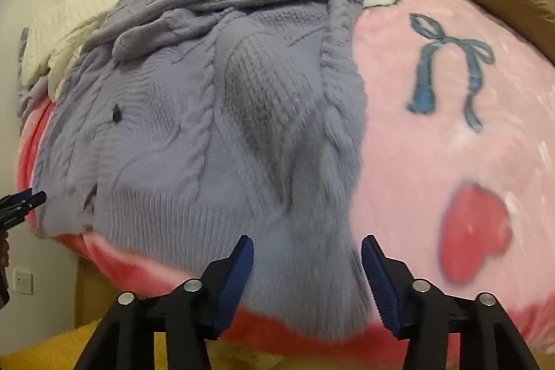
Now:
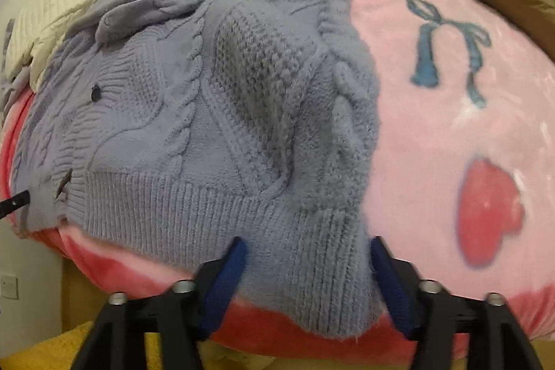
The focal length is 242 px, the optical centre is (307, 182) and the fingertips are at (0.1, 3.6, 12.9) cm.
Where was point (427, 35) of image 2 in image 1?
[428, 57]
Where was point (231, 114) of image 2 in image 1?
[241, 144]
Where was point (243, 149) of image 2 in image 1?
[252, 178]
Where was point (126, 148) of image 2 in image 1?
[148, 169]
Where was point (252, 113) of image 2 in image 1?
[259, 145]
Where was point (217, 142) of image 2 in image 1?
[229, 170]
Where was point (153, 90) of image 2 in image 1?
[170, 115]
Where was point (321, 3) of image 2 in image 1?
[324, 29]
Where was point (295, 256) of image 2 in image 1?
[292, 272]
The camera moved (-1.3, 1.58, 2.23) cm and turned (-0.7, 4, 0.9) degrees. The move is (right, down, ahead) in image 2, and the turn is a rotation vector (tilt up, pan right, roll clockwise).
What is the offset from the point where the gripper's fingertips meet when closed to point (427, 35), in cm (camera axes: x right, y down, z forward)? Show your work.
Same point in image 1: (428, 57)
Lens distortion: too large to triangulate
Estimated depth ≈ 20.0 cm
Right of the camera ≈ 12.9 cm
Down from the camera ≈ -15.8 cm
From the fingertips = (right, down, depth) − fingertips = (12.9, -15.8, 20.0) − (0.1, 3.6, 12.9) = (12.8, -19.4, 7.1) cm
Would closing now pinch that exact spot? no
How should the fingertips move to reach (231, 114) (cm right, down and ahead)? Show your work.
Same point in image 1: (241, 144)
Lens distortion: too large to triangulate
Estimated depth ≈ 14.8 cm
Right of the camera ≈ -4.9 cm
Down from the camera ≈ -4.5 cm
From the fingertips = (right, down, depth) − fingertips = (-4.9, -4.5, 14.8) − (0.1, 3.6, 12.9) = (-5.0, -8.1, 1.9) cm
Would closing now pinch that exact spot? no
